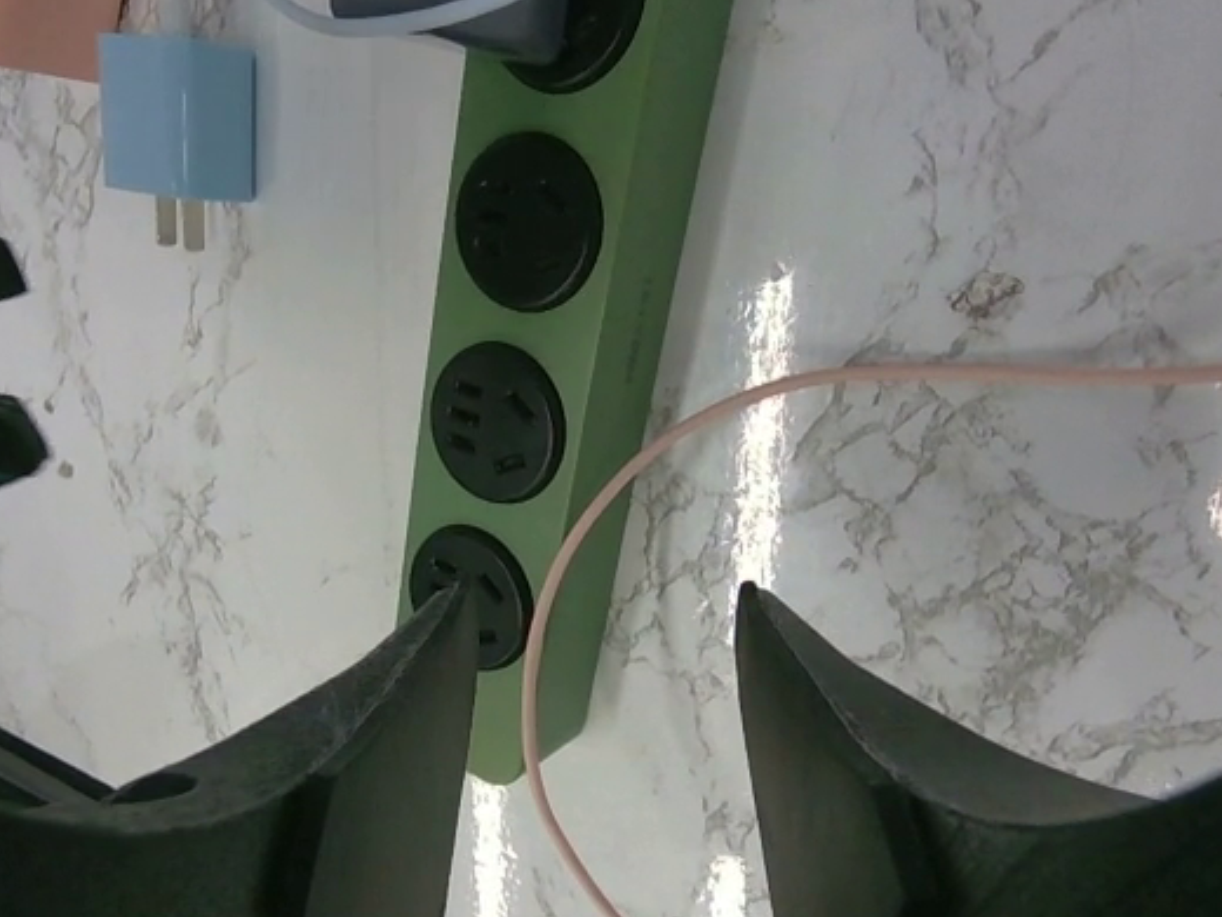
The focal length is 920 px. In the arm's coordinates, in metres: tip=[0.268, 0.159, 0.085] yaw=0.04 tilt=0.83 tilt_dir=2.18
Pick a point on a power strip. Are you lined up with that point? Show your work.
Power strip: pixel (576, 156)
Going straight down, the gripper lands at: (770, 517)
Offset right in the picture ≈ -0.031 m
Offset up in the picture ≈ 0.078 m
Picture right, in the arm's axes = (cos(yaw), sin(yaw)) = (cos(0.04), sin(0.04)) = (0.999, 0.040)
Picture up, in the arm's axes = (-sin(yaw), cos(yaw)) = (-0.040, 0.999)
Move = offset right × picture right + offset up × picture up = -0.031 × (0.999, 0.040) + 0.078 × (-0.040, 0.999) = (-0.034, 0.077) m
Target = tip + move = (0.268, 0.159) + (-0.034, 0.077) = (0.234, 0.236) m
Distance to move = √((-0.034)² + 0.077²) = 0.084 m
Lined up (within 0.02 m)? 0.084 ≥ 0.02, so no
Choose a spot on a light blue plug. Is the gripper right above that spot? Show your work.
Light blue plug: pixel (179, 92)
Going straight down, the gripper lands at: (770, 517)
Offset right in the picture ≈ -0.162 m
Offset up in the picture ≈ 0.106 m
Picture right, in the arm's axes = (cos(yaw), sin(yaw)) = (cos(0.04), sin(0.04)) = (0.999, 0.040)
Picture up, in the arm's axes = (-sin(yaw), cos(yaw)) = (-0.040, 0.999)
Move = offset right × picture right + offset up × picture up = -0.162 × (0.999, 0.040) + 0.106 × (-0.040, 0.999) = (-0.166, 0.099) m
Target = tip + move = (0.268, 0.159) + (-0.166, 0.099) = (0.102, 0.258) m
Distance to move = √((-0.166)² + 0.099²) = 0.193 m
Lined up (within 0.02 m)? 0.193 ≥ 0.02, so no
